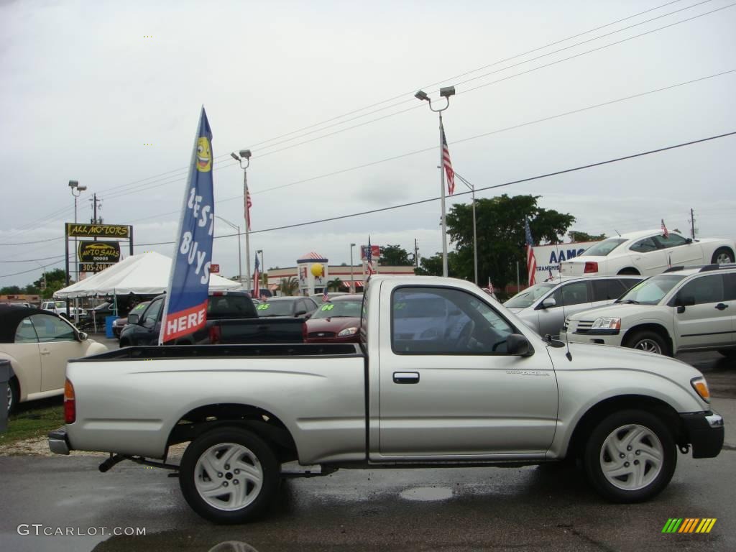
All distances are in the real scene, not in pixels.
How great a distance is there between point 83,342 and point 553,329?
9439 millimetres

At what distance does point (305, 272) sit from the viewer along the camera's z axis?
230 ft

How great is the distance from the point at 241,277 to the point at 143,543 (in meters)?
60.9

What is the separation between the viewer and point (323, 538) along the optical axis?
4645 millimetres

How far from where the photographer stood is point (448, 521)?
16.2ft

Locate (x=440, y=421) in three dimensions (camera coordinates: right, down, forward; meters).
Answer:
(0.53, 1.07, 4.84)

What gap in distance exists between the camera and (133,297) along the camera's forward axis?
111 ft

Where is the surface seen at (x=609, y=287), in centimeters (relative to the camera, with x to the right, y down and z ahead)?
(549, 27, 1502)

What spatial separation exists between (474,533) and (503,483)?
131 centimetres

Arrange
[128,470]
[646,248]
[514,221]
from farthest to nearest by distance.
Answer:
[514,221], [646,248], [128,470]

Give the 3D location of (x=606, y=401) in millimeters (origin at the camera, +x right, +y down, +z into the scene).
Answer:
(1829, 960, 5066)

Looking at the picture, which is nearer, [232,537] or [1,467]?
[232,537]

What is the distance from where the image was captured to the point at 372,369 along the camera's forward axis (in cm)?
484

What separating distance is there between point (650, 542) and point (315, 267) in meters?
60.3

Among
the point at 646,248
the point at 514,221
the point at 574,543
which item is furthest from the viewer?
the point at 514,221

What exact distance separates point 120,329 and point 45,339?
53.8 feet

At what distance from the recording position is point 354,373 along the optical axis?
484cm

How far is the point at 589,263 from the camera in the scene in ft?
58.6

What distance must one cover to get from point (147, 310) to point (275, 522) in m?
11.7

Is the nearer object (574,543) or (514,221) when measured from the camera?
(574,543)

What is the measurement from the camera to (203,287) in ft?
24.9

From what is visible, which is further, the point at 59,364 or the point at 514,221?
the point at 514,221

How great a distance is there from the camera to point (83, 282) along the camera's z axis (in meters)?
27.1
